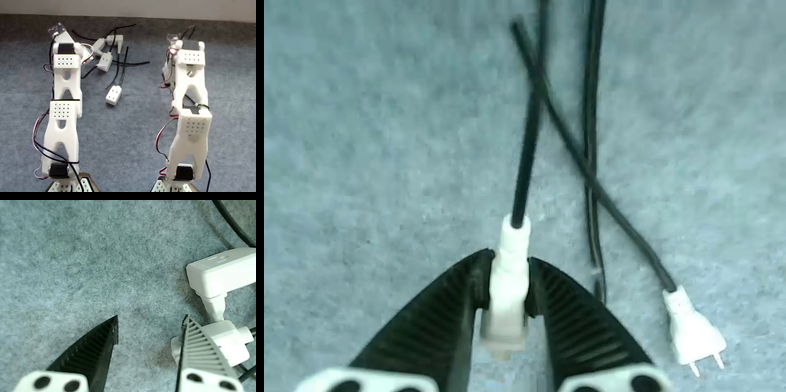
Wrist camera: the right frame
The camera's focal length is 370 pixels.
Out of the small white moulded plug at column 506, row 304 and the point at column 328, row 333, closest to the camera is the small white moulded plug at column 506, row 304.
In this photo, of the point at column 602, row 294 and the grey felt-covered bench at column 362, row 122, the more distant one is the point at column 602, row 294.
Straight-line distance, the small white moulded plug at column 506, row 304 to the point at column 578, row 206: 2.4 inches.
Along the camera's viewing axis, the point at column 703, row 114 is 5.5 inches out.
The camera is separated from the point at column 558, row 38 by 5.1 inches.
